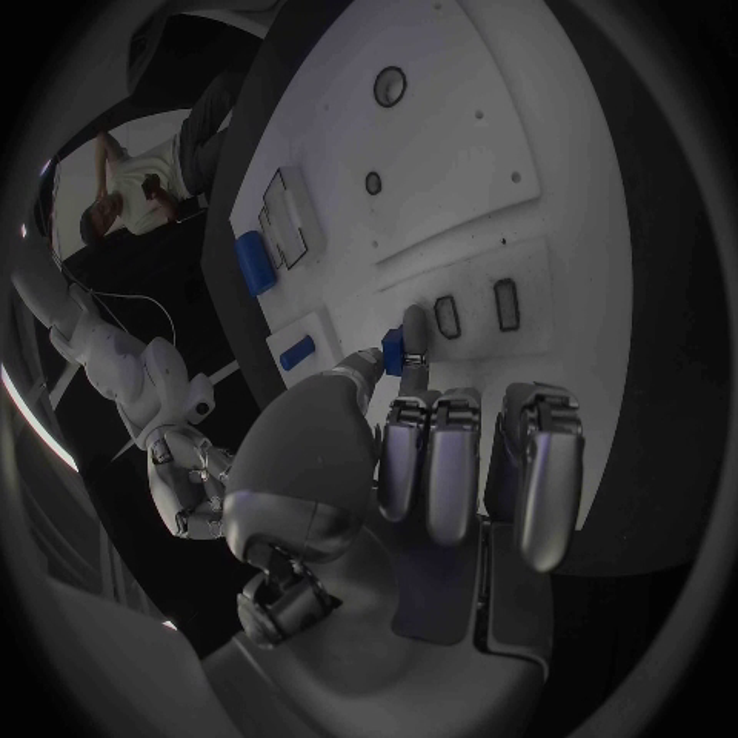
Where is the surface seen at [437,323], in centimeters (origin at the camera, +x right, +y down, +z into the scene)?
(4.1, -2.4, 13.0)

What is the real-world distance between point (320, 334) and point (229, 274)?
0.272 m

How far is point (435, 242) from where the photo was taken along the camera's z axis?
0.380 ft

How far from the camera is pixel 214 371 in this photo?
843 mm

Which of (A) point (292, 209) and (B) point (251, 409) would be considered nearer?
(A) point (292, 209)

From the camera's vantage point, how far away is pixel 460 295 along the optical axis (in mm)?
114

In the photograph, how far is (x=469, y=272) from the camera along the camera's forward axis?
0.344 ft

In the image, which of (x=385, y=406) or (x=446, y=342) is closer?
(x=446, y=342)

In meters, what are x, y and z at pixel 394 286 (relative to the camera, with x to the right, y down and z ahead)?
(0.014, -0.045, 0.137)

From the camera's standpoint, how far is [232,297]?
0.350m

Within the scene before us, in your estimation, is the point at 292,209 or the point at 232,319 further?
the point at 232,319

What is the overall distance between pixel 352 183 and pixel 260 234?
150 millimetres

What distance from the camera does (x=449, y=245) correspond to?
0.112 metres

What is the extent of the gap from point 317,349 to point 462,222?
16.2 cm

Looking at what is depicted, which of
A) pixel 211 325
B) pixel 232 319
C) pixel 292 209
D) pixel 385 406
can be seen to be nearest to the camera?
pixel 292 209

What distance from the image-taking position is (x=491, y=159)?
73mm

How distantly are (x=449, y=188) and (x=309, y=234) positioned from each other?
112 millimetres

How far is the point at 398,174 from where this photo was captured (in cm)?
10.2

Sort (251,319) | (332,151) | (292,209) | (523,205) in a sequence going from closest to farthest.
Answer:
(523,205) → (332,151) → (292,209) → (251,319)

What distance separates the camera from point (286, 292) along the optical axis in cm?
22.6

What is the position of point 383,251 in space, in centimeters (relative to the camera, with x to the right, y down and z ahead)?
(0.7, -6.3, 13.1)

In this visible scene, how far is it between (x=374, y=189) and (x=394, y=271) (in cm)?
4.7

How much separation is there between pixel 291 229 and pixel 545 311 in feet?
0.625
